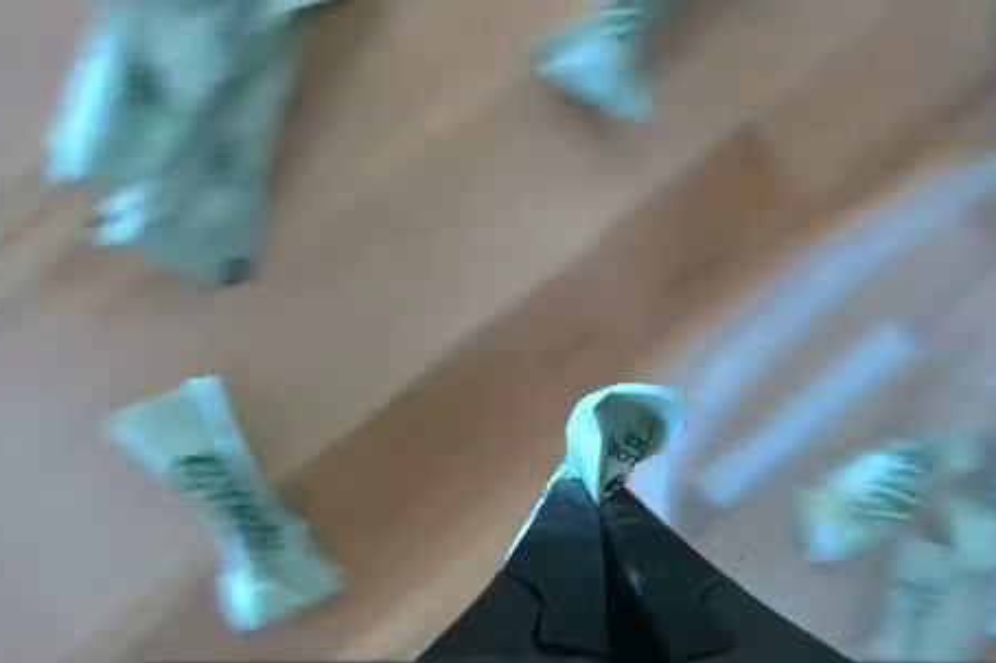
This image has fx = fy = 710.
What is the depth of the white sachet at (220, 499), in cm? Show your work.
Physical size ≈ 6.2 cm
Edge pixels: (157, 398), (292, 613)
Size in pixels = sqrt((292 - 157)^2 + (613 - 398)^2) = 254 px
Distance = focal length * physical size / size in pixels = 710 * 6.2 / 254 = 17.3 cm
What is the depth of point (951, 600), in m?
0.23
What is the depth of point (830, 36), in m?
0.20
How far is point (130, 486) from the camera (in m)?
0.17
